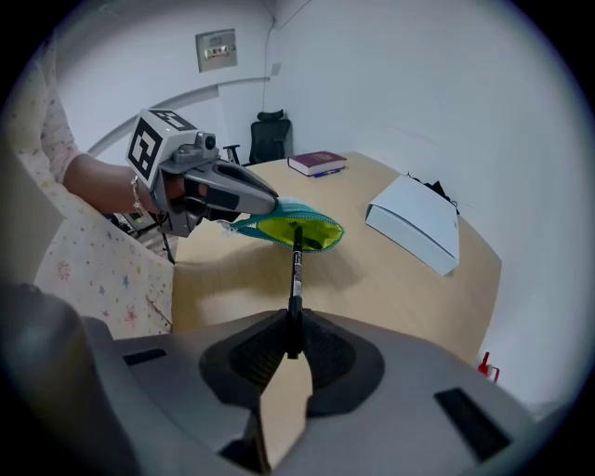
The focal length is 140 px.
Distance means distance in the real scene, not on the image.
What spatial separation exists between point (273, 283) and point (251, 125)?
2026 mm

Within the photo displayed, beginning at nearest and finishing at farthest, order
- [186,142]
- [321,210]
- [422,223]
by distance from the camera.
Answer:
[186,142]
[422,223]
[321,210]

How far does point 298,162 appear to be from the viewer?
1.771 feet

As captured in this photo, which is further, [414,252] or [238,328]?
[414,252]

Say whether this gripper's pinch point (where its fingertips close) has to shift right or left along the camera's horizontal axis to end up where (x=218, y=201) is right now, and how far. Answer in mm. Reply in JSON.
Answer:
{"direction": "left", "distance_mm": 74}

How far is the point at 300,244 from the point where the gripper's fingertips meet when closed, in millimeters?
74

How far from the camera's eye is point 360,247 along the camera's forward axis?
0.301m

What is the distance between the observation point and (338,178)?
53.2 cm

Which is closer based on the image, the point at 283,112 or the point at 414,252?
the point at 414,252

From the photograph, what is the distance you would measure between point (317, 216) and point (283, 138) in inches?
52.36

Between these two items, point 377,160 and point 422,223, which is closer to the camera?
point 422,223

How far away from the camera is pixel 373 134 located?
0.646m

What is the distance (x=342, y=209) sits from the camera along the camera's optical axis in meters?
0.392

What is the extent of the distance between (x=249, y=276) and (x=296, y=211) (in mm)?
170

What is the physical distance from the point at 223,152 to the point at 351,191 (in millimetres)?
2005

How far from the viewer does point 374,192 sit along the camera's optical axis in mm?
459

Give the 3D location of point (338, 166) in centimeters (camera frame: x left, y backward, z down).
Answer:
(-19.2, -57.7, -33.4)

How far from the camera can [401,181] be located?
0.399 metres

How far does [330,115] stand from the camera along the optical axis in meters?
0.854

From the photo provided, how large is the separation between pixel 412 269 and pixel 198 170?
412 millimetres

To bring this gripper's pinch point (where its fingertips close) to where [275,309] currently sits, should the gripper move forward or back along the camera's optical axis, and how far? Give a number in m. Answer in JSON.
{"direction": "forward", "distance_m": 0.113}

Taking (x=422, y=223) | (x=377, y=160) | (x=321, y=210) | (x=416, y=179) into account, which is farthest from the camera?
(x=377, y=160)

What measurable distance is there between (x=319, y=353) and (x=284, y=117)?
2.098 meters

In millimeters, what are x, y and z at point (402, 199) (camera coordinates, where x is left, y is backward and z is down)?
(-284, -318, -111)

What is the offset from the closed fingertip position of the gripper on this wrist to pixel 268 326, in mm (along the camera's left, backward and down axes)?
(10, 31, -2)

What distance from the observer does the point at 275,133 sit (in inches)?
56.56

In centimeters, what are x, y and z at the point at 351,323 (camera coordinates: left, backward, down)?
(-3.4, -7.5, 5.1)
